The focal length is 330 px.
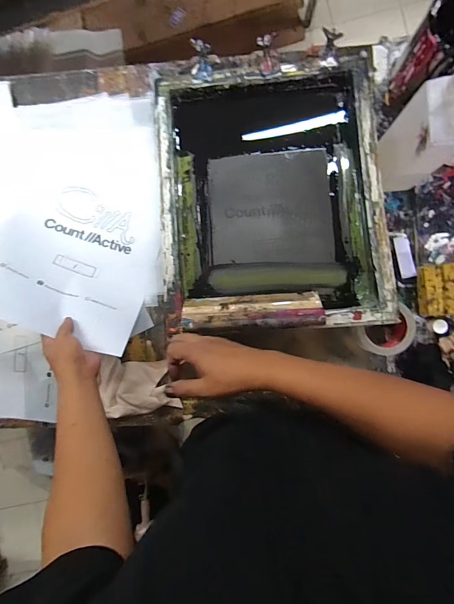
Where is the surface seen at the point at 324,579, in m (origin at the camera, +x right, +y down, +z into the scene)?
(0.112, 0.318, 0.375)

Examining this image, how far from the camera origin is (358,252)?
0.608 metres

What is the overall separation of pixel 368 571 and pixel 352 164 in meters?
0.630

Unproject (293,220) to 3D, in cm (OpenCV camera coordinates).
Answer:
(12.9, -15.6, 62.9)

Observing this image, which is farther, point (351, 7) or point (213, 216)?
point (351, 7)

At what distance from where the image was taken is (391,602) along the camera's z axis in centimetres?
34.3

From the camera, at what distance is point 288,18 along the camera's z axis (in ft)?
5.196

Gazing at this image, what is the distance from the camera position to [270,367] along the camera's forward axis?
1.274ft

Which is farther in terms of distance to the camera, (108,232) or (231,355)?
(108,232)

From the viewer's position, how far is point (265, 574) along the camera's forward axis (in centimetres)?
39.2

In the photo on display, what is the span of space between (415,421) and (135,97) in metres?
0.762

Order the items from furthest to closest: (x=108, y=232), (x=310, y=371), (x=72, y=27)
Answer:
1. (x=72, y=27)
2. (x=108, y=232)
3. (x=310, y=371)

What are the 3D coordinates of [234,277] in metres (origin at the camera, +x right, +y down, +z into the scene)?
(0.015, -0.048, 0.627)

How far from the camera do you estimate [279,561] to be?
396 mm

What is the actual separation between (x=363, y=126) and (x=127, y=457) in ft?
5.229

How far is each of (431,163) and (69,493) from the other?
2.239 feet

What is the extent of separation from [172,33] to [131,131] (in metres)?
1.277

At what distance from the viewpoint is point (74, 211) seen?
2.272ft

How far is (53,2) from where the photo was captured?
1.146 metres

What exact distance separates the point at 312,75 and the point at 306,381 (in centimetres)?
58.2

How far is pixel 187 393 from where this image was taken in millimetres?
419

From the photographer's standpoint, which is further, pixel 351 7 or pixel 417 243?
pixel 351 7

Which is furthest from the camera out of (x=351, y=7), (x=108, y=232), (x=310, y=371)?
(x=351, y=7)
